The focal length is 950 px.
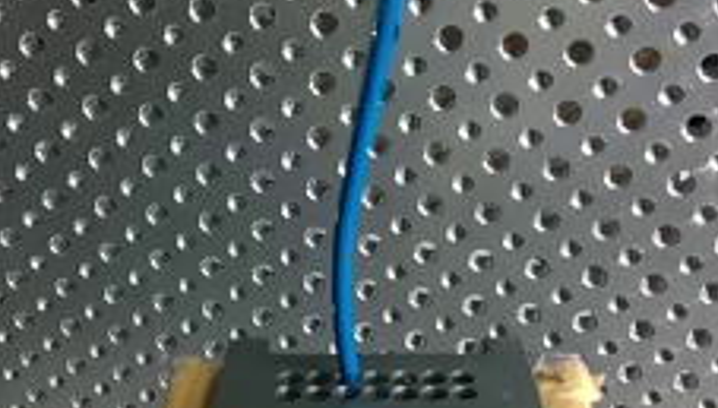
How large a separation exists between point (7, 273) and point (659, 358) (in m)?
0.254

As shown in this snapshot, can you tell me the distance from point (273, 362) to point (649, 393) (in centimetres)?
26.8

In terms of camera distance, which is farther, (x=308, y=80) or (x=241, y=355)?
(x=308, y=80)

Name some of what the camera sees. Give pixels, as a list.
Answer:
- cable (359, 150)

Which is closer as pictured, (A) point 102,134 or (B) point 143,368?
(A) point 102,134

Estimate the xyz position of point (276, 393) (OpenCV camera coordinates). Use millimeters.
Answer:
(-10, 24, 118)

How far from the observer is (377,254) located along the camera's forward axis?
34.5 cm

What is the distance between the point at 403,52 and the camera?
306mm

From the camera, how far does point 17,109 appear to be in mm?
341

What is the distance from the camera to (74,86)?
333mm

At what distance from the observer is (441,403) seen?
0.374 ft

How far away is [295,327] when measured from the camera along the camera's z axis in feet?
1.205

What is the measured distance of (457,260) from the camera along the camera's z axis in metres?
0.340

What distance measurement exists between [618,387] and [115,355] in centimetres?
20.1

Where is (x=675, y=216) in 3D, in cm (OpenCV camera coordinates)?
(10.6, 0.4, 31.8)

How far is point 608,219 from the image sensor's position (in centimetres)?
32.3

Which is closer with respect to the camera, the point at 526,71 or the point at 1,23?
the point at 526,71

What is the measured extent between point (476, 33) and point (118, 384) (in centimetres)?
21.3
